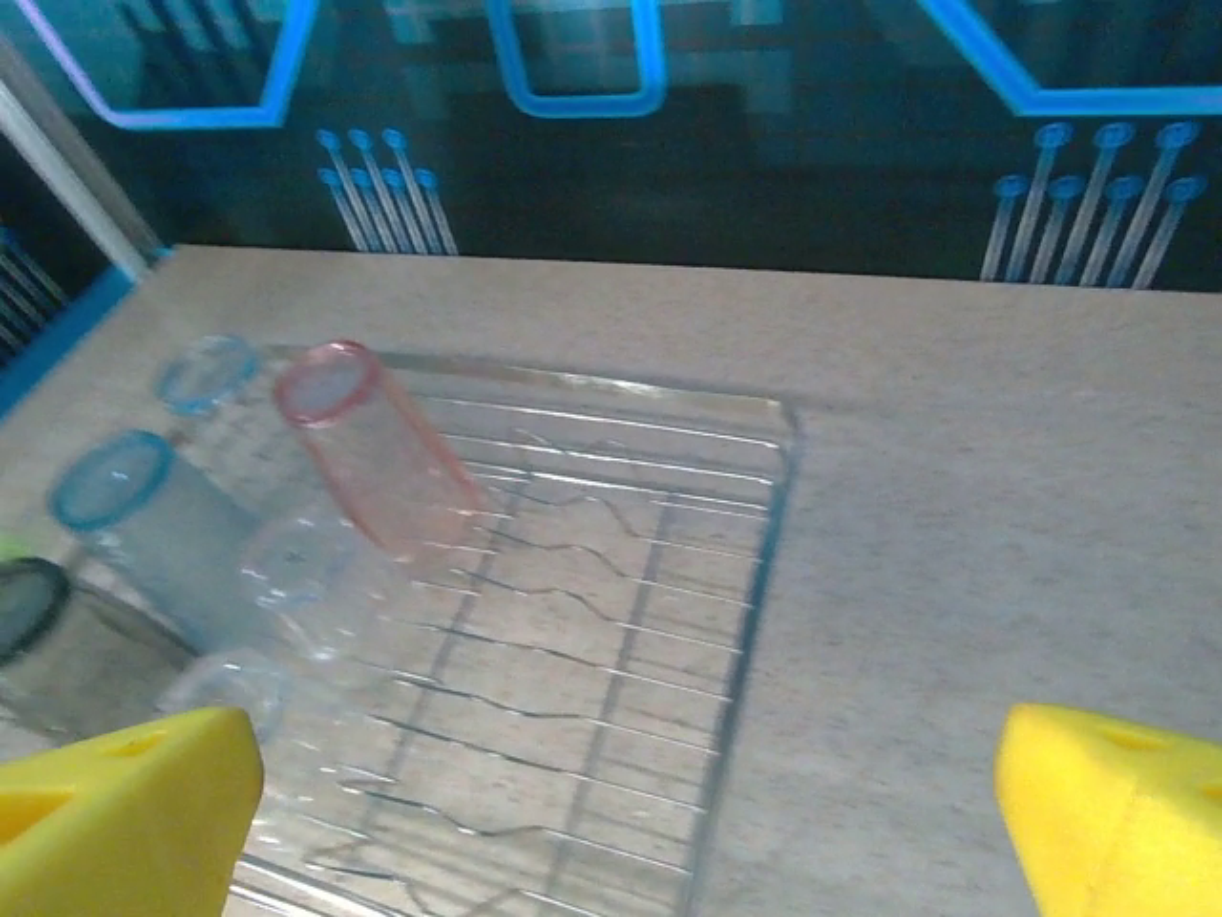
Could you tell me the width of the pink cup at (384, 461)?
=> 0.070 metres
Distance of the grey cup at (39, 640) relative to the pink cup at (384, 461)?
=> 0.182 metres
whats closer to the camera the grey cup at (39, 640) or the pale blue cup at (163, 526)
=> the grey cup
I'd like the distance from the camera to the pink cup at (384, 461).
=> 0.434 metres
